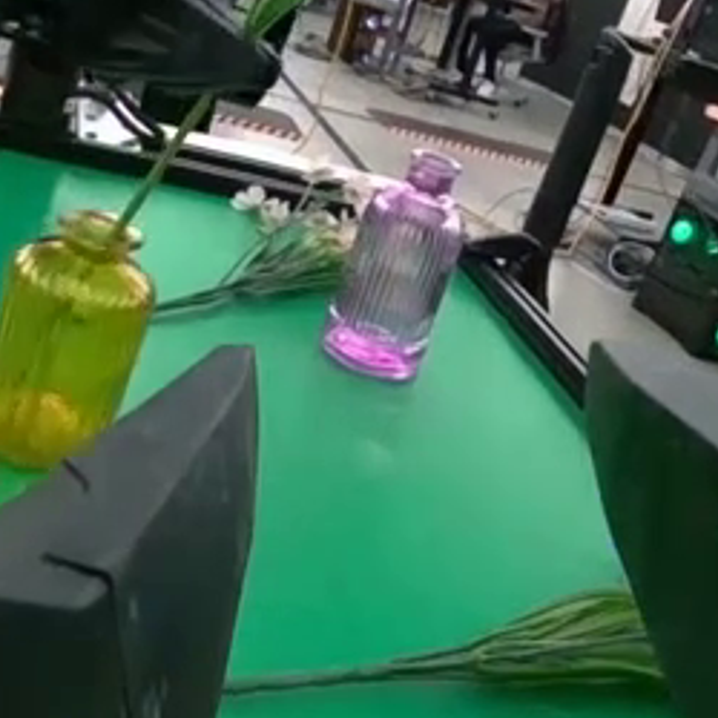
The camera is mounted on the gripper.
Trimming the picture from its right side, which would disappear sooner: the purple vase seen at column 412, row 228 or the yellow vase seen at column 58, row 357?
Answer: the purple vase
Suppose both were swapped for identical balls at the same spots. Which ball would appear larger, the yellow vase seen at column 58, row 357 or the purple vase seen at column 412, row 228?
Answer: the yellow vase
Cropping in from just one edge, from which edge, top or bottom, would the purple vase seen at column 412, row 228 survive longer than the yellow vase seen at column 58, row 357?
Answer: bottom
Would the yellow vase seen at column 58, row 357 be on the left or right hand side of a person looking over the camera's shoulder?
Answer: left
